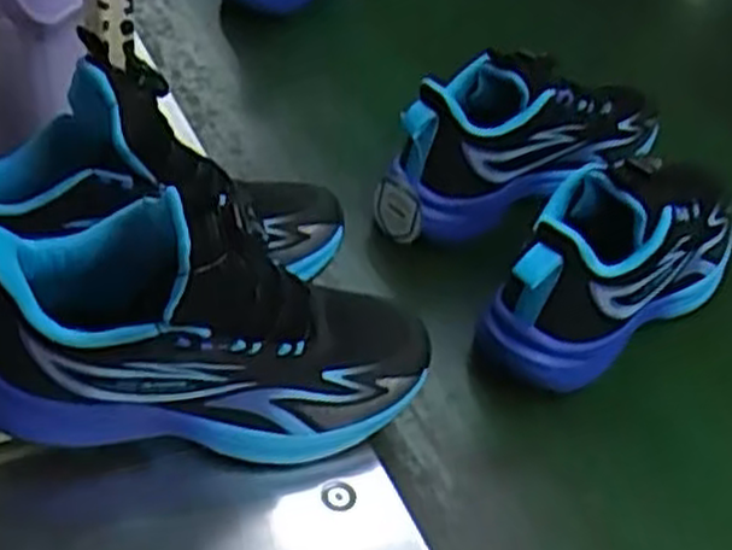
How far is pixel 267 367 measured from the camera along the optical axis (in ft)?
1.539

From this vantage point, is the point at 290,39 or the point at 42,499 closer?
the point at 42,499

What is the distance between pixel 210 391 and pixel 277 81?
0.475m

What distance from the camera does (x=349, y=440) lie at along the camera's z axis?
0.510 metres

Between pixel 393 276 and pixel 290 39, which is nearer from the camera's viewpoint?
pixel 393 276

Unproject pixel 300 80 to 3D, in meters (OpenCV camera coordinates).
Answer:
(-0.062, -0.181, 0.889)

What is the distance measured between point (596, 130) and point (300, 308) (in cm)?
32.5

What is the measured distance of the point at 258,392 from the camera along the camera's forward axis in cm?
47.6

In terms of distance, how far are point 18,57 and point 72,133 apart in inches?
5.03

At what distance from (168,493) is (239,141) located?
344 millimetres

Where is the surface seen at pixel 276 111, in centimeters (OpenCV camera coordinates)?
(-8.3, -14.9, 86.8)

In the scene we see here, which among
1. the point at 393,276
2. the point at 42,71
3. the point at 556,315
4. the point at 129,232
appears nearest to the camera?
the point at 129,232

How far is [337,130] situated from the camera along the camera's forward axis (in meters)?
0.888

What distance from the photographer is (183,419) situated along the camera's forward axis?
1.563 feet

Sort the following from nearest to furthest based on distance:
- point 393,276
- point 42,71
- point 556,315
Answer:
point 556,315
point 42,71
point 393,276

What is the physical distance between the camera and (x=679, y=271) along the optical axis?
2.053 feet

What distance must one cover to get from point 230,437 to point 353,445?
0.071 metres

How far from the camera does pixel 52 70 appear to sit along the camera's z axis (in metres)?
0.657

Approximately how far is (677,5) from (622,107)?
0.774 meters

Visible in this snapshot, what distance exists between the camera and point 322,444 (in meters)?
0.504

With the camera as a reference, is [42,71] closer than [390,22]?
Yes

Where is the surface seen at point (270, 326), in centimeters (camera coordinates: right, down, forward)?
(-4.7, 2.5, 45.8)

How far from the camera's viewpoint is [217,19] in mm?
918
